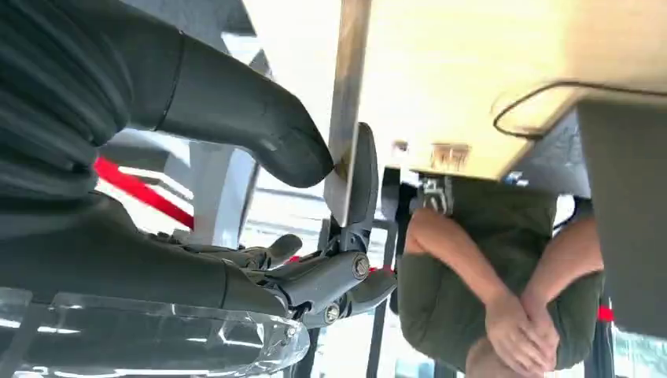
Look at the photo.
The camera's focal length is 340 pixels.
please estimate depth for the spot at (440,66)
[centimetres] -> 38
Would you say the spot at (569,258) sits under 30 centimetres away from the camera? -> no
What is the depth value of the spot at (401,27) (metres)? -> 0.34
